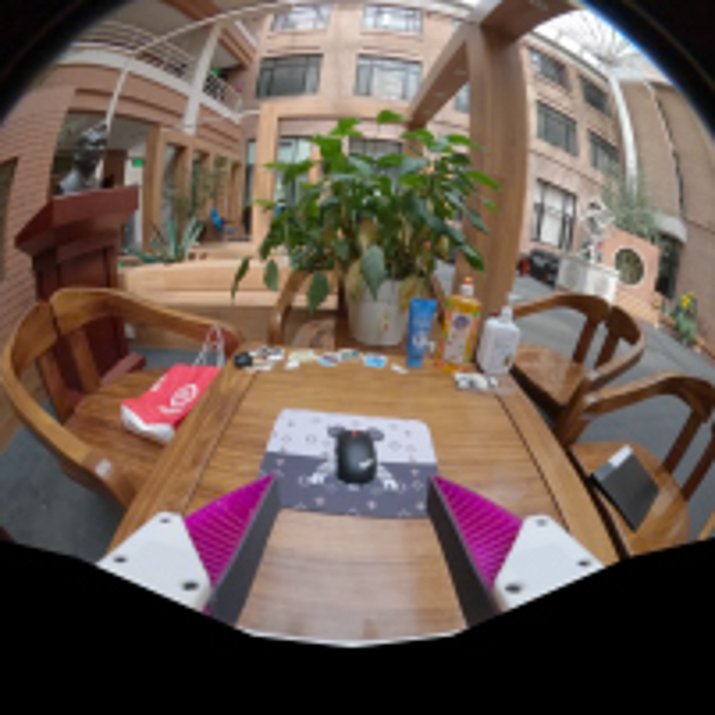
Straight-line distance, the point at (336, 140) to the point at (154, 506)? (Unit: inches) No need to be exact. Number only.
43

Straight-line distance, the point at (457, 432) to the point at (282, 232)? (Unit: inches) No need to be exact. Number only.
38

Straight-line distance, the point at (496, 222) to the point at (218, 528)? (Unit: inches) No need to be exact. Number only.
74

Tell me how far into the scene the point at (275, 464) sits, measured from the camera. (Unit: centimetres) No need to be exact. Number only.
42

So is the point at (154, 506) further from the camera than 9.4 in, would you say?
Yes.

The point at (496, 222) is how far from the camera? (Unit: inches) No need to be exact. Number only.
61

